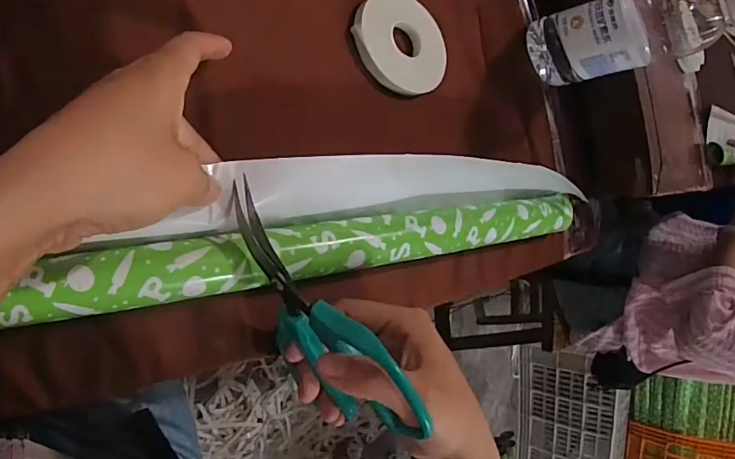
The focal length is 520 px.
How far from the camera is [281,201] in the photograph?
0.910 feet

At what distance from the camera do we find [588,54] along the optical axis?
0.404 metres

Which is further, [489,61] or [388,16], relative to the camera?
[489,61]

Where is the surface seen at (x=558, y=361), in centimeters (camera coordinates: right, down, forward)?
(64.1, 39.4, 157.2)

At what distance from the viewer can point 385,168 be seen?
0.313 metres

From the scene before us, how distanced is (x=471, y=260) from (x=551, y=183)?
0.091 m

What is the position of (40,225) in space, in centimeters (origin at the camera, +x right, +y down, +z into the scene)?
(-10.1, -0.3, 14.0)

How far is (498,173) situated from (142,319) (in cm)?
25.8

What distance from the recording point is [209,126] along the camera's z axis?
0.275 m

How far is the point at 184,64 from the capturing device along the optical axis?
0.659 feet

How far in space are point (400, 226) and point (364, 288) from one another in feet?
0.163

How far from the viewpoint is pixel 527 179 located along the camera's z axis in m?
0.383

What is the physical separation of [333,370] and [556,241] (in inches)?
11.88

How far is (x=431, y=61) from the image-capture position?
0.367 metres

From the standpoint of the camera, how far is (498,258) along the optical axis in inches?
16.21

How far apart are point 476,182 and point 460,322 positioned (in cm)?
122.2

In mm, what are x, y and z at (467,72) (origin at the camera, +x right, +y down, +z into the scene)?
(85, -121, 395)

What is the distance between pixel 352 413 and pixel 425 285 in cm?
11.3

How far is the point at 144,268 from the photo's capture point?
0.726ft
